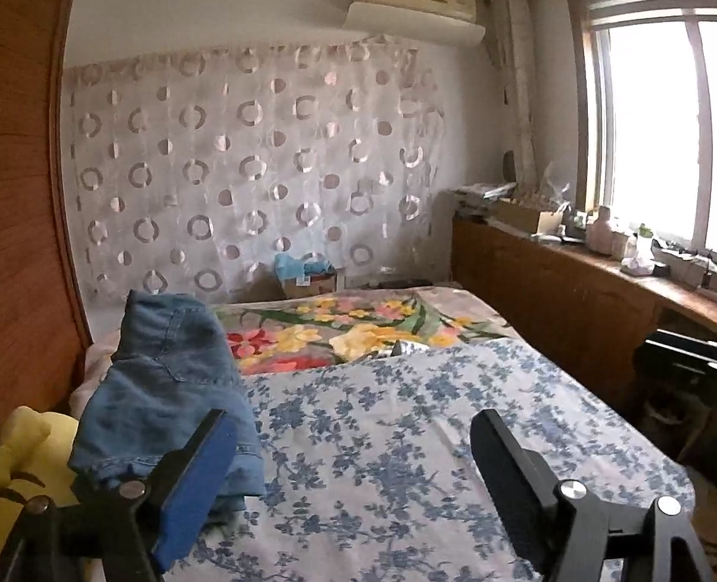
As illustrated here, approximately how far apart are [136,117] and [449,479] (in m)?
2.18

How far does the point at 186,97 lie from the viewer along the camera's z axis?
66.23 inches

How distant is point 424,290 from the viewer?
1706mm

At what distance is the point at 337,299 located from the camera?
1.57 metres

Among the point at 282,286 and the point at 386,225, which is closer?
the point at 282,286

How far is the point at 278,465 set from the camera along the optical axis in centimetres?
35.9

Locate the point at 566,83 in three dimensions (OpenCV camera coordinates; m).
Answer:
(1.238, -1.284, 1.709)

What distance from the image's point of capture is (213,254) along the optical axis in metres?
2.00

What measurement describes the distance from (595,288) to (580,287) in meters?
0.09

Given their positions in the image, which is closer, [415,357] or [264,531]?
[264,531]

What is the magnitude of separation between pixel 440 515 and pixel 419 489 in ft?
0.13

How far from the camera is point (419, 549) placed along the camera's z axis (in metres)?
0.26

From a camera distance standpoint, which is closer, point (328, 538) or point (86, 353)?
point (328, 538)

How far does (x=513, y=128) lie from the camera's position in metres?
2.16

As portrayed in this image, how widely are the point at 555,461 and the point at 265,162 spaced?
1996 mm

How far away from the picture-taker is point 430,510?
0.30 metres

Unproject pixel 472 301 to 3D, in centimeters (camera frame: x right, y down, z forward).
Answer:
(49.8, 4.0, 155.9)

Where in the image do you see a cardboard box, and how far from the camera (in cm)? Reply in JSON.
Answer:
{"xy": [308, 279], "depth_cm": 205.3}

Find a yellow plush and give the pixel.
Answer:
(22, 482)
